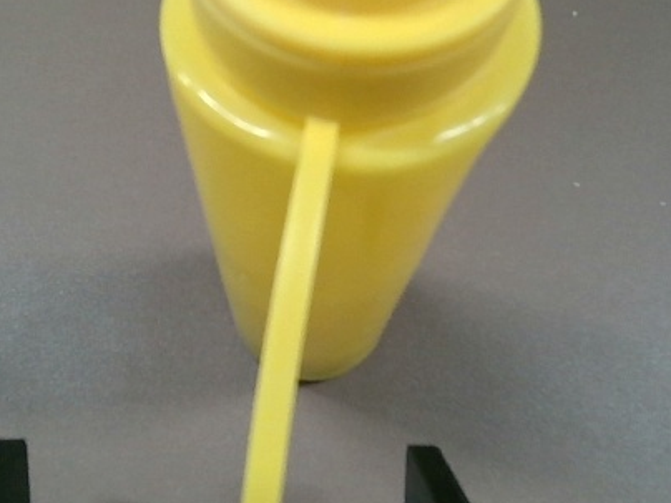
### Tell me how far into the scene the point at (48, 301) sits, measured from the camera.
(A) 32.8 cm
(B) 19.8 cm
(B) 19.8 cm

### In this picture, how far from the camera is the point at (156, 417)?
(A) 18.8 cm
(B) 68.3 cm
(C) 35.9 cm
(A) 18.8 cm

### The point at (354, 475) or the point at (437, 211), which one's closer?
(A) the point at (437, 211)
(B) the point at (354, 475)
(A) the point at (437, 211)

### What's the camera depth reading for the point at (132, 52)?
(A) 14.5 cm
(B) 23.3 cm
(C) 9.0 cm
(B) 23.3 cm

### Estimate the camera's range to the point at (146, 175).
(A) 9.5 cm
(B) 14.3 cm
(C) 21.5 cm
(C) 21.5 cm

